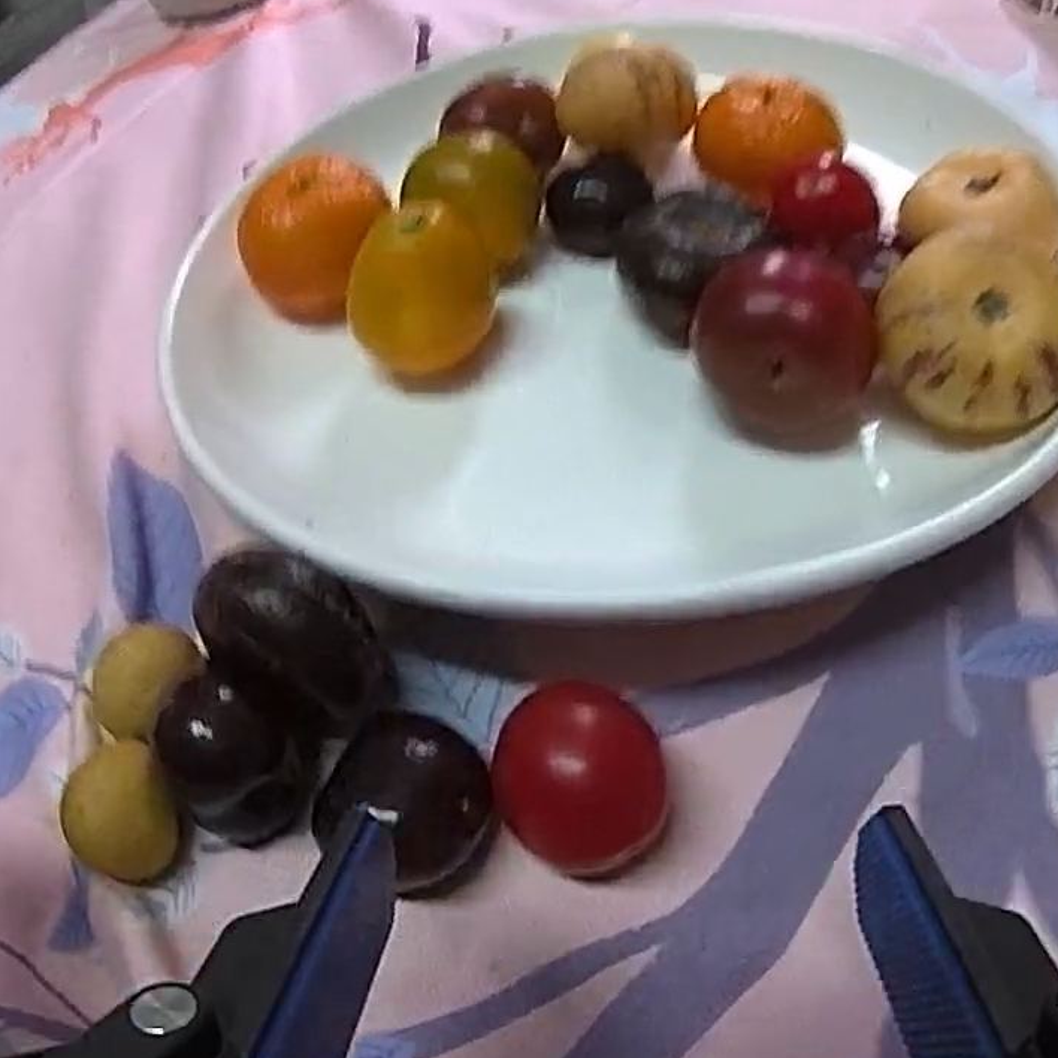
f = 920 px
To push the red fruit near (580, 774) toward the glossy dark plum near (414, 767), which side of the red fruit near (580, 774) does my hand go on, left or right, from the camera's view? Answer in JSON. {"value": "right"}
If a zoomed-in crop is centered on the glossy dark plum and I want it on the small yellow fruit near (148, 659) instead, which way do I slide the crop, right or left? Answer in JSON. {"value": "left"}
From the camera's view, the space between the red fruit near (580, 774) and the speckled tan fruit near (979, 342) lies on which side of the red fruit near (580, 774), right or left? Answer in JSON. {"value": "right"}
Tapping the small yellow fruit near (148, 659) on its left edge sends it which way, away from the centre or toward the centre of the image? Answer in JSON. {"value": "toward the centre"}
